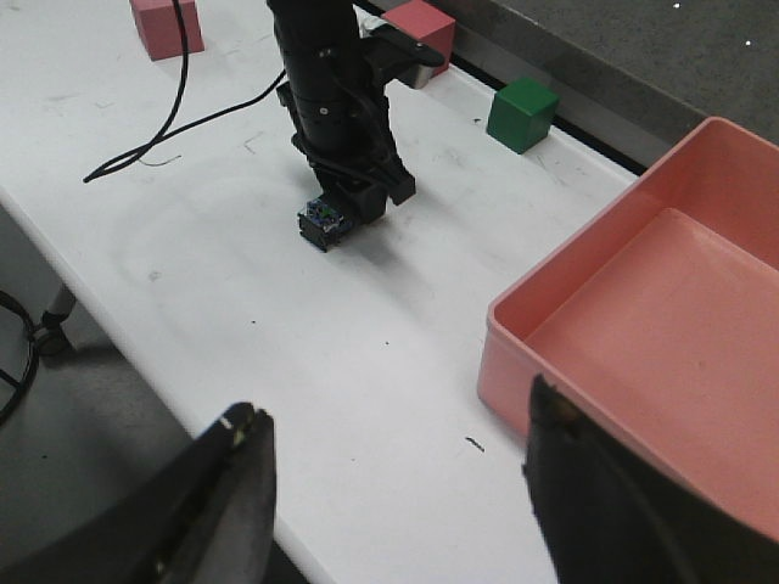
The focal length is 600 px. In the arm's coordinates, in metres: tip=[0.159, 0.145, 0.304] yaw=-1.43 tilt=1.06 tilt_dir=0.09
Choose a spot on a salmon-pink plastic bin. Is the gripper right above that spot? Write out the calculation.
Salmon-pink plastic bin: at (648, 316)
Spot straight below the gripper: below the picture
Offset right in the picture ≈ 0.234 m
Offset up in the picture ≈ 0.247 m
Picture right, in the arm's axes = (cos(yaw), sin(yaw)) = (cos(-1.43), sin(-1.43)) = (0.140, -0.990)
Picture up, in the arm's axes = (-sin(yaw), cos(yaw)) = (0.990, 0.140)
Move = offset right × picture right + offset up × picture up = 0.234 × (0.140, -0.990) + 0.247 × (0.990, 0.140) = (0.277, -0.197) m
Goal = tip + move = (0.159, 0.145) + (0.277, -0.197) = (0.436, -0.052) m
Length of the move = √(0.277² + (-0.197)²) = 0.340 m
Lined up (within 0.02 m)? 0.340 ≥ 0.02, so no
